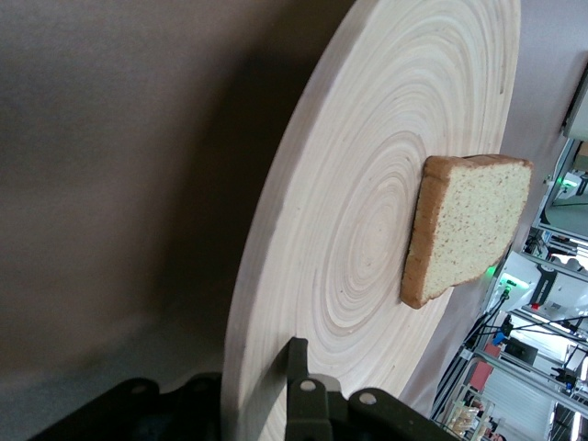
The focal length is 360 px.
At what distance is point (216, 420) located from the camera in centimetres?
9.3

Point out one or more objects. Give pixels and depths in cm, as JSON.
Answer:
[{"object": "plate", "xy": [349, 230], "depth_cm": 18.1}, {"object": "bread", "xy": [469, 230], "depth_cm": 26.0}]

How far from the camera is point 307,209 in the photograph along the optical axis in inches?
4.81

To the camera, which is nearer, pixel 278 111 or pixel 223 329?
pixel 278 111

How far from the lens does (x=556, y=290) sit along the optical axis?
108.4 cm

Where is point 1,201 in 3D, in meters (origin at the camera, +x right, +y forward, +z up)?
(-0.067, 0.080, 0.005)

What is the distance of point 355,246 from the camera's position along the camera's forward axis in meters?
0.193

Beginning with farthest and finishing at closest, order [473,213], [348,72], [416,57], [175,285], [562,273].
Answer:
[562,273], [473,213], [416,57], [175,285], [348,72]

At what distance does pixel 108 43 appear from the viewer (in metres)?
0.085

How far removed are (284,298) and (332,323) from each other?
0.082 m

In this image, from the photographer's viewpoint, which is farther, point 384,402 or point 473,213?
point 473,213

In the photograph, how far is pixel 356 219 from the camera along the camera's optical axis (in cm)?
18.3

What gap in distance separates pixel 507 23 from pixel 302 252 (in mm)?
175

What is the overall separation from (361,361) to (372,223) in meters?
0.104

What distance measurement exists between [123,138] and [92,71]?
0.017m

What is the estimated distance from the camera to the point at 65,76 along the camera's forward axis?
81 mm

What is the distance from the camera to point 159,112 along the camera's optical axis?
10.0cm

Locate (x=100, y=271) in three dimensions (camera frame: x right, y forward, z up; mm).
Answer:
(-57, 103, -14)
